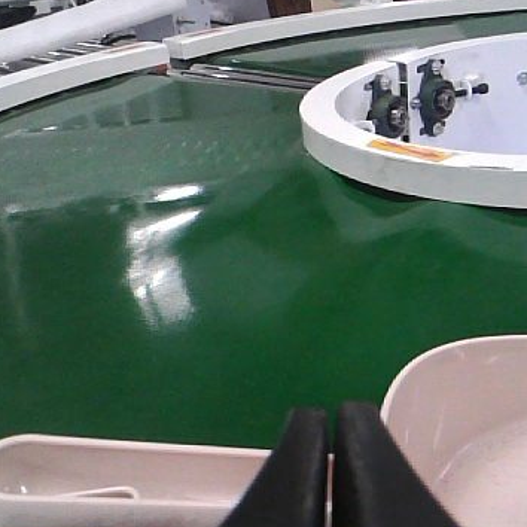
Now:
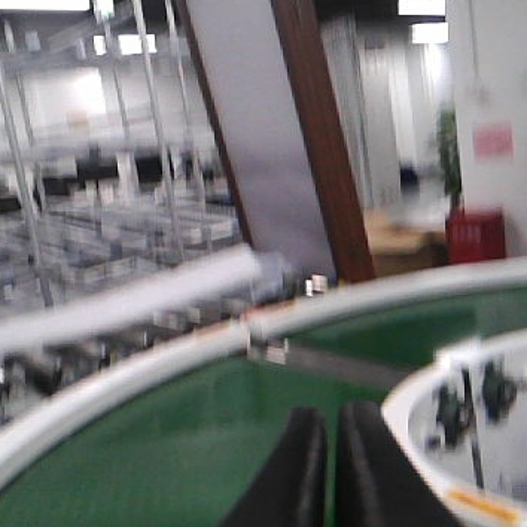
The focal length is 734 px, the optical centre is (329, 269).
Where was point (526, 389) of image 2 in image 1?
[465, 96]
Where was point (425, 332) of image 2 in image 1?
[361, 56]
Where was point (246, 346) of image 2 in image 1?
[165, 62]
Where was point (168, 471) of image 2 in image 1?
[69, 154]
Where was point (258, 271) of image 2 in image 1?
[181, 2]
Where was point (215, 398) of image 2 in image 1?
[126, 102]
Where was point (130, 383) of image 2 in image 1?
[29, 87]
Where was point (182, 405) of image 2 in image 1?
[89, 108]
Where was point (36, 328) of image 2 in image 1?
out of view
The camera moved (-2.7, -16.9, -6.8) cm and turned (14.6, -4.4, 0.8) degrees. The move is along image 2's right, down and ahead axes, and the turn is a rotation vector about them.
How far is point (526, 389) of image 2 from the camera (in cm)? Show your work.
Match in image 1: (465, 96)
Lens distortion: small
Without the rotation = (465, 96) rotated by (-14.6, 4.4, -0.8) degrees = (519, 283)
Parallax in y = 283 − 389 = -106 px
Pixels from centre = 283 − 269 = 14 px
Depth = (focal length × move down − pixels from centre × move ahead) / parallax = (734 × (-16.9) − 14 × (-6.8)) / (-106) = (-12404.6 − (-95.2)) / (-106) = -12309.4 / (-106) = 116.1 cm
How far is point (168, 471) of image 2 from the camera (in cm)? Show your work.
Match in image 1: (69, 154)
Lens distortion: small
Without the rotation = (69, 154) rotated by (-14.6, 4.4, -0.8) degrees = (132, 346)
Parallax in y = 346 − 471 = -125 px
Pixels from centre = 346 − 269 = 77 px
Depth = (focal length × move down − pixels from centre × move ahead) / parallax = (734 × (-16.9) − 77 × (-6.8)) / (-125) = (-12404.6 − (-523.6)) / (-125) = -11881 / (-125) = 95.0 cm
